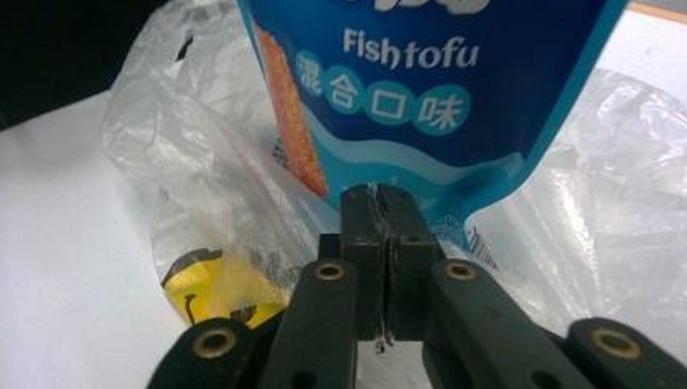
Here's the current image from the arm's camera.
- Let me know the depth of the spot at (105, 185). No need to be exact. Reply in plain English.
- The camera sees the spot at (105, 185) at a depth of 24 cm.
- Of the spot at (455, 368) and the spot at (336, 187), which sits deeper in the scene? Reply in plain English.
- Of the spot at (455, 368) and the spot at (336, 187), the one sitting further away is the spot at (336, 187).
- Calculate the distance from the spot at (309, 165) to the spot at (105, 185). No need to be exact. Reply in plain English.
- Straight-line distance, the spot at (309, 165) to the spot at (105, 185): 17 cm.
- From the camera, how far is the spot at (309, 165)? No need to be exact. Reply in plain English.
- The spot at (309, 165) appears at a camera distance of 15 cm.
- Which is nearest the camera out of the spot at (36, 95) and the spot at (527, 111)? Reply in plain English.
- Of the spot at (36, 95) and the spot at (527, 111), the lower depth value goes to the spot at (527, 111).
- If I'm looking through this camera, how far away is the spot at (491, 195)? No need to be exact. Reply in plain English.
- The estimated depth of the spot at (491, 195) from the camera is 12 cm.
